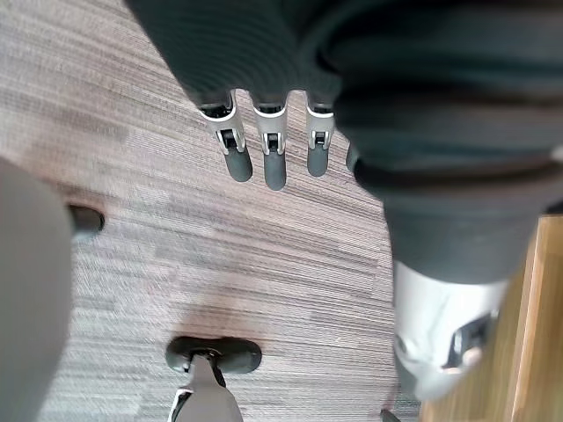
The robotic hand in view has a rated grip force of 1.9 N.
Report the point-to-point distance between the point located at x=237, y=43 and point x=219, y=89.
It comes to 0.019 m.

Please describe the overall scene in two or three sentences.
The view looks past a robotic hand with three visible grey-tipped fingers and a large dark, ribbed sleeve above a pale, streaked surface. White and dark mechanical parts appear at the lower edge and on the right, and a pale rounded shape occupies the left edge. A wood-coloured area is visible in the lower right corner.

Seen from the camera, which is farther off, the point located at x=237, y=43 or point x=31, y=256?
Point x=31, y=256 sits farther back.

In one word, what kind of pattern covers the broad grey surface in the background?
Streaked

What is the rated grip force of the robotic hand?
The rated grip force of the robotic hand is 1.9 N.

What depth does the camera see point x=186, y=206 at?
Around 0.509 m.

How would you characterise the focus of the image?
The image is somewhat soft, with the large part on the right noticeably blurred.

